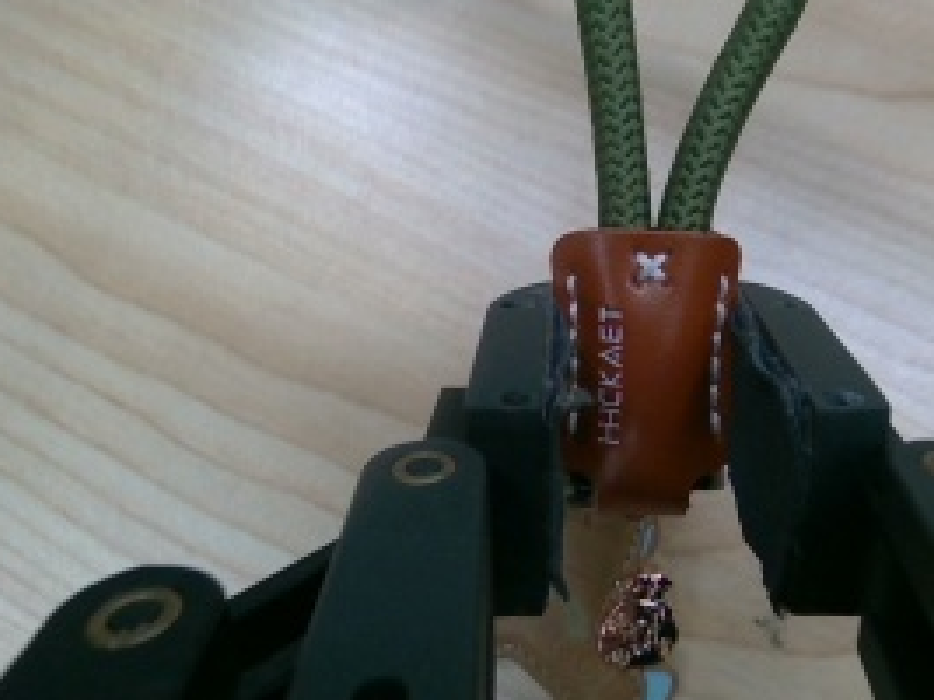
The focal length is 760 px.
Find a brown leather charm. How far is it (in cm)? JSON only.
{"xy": [641, 281], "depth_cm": 8.8}
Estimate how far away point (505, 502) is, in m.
0.07
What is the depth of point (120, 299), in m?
0.16
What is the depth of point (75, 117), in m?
0.16
